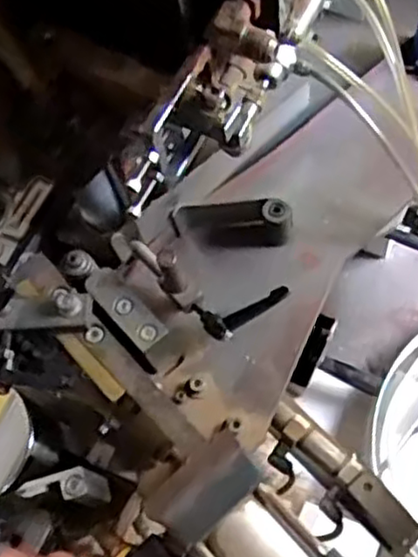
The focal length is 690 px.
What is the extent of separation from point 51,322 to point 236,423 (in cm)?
16.3

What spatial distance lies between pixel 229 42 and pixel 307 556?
0.334 m

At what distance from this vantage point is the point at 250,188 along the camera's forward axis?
632 mm

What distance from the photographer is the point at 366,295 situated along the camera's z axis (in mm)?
916

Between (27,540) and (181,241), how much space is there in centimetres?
27.5

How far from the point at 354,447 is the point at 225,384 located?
32.2 centimetres

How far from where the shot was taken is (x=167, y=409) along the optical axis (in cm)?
47.8

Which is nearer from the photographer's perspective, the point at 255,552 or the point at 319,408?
the point at 255,552

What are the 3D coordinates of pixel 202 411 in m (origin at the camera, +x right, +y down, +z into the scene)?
(-0.003, 0.109, 0.567)

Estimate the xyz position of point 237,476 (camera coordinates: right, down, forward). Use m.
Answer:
(0.022, 0.139, 0.485)

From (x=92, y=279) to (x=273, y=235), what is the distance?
160mm

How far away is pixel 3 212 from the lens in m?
0.626

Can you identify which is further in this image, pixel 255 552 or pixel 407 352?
pixel 407 352

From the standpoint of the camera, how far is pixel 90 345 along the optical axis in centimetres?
50.6

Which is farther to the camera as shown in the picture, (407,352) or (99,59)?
(407,352)

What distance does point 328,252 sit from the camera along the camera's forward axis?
2.027 ft

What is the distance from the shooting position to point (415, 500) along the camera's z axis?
81.0 cm

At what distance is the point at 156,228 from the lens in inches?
24.40

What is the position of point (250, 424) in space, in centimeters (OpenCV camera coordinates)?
(3.6, 11.9, 56.1)

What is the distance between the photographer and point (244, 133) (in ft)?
1.597

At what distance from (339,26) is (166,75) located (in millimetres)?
273
